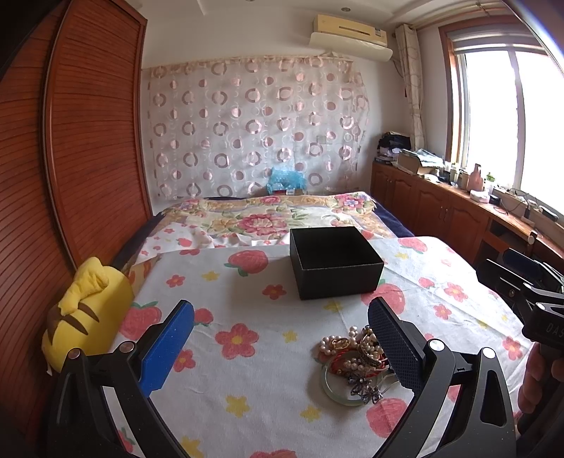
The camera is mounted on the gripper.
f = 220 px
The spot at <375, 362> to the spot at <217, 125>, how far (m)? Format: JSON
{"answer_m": 2.16}
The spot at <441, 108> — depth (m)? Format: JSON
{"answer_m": 1.36}
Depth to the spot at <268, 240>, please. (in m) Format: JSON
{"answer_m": 1.02}
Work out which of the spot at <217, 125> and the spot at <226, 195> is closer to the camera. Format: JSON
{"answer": "spot at <217, 125>"}
